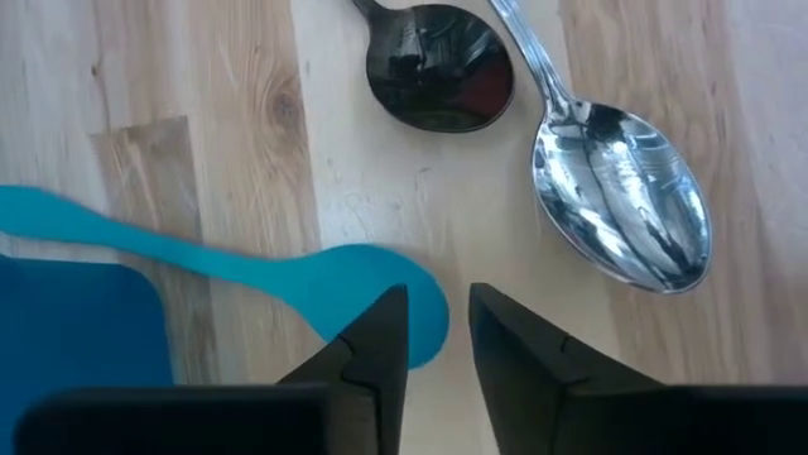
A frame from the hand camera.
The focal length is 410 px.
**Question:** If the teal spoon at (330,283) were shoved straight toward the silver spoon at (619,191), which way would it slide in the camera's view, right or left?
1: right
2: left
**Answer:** 1: right

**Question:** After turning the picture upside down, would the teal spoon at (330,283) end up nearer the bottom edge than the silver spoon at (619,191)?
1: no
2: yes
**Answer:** 1: no

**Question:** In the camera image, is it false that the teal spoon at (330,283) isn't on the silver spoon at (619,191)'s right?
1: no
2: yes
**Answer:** 1: no

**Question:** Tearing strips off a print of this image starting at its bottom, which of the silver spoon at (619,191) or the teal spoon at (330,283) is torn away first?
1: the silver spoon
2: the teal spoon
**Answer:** 2: the teal spoon

